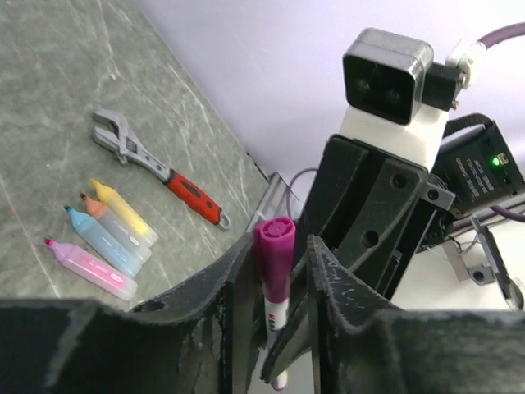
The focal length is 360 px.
side-to-side offset of the orange cap at (96, 208) from fingertips
Report lengths in mm. Left: 217 mm
What is the distance that the fingertips are from the magenta pen cap at (275, 231) in mm? 28 mm
How far does the camera sit from the orange cap at (96, 208) in mm? 389 mm
